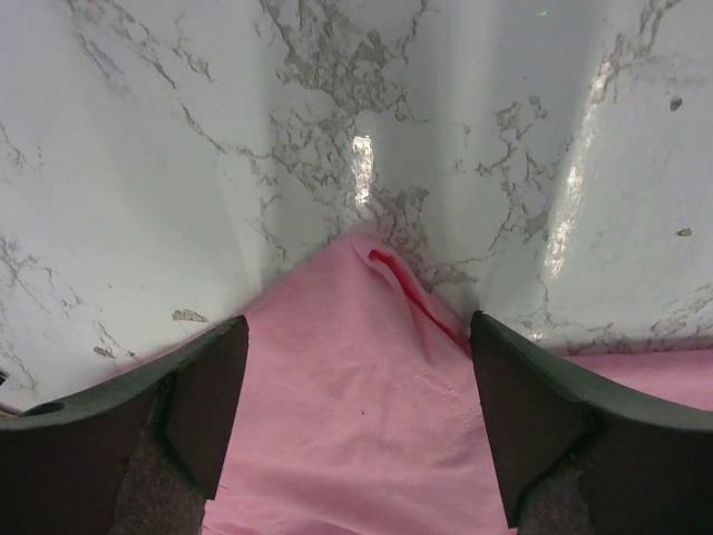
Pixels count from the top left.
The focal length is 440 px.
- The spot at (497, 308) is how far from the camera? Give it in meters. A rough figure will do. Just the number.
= 0.15
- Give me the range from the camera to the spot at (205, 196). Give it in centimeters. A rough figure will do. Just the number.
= 14
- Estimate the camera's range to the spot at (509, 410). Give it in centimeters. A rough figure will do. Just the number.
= 11
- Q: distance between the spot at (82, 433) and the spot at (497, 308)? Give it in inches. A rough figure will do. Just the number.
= 5
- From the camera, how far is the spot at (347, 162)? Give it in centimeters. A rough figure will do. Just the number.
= 13
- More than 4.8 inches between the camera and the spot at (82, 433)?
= No
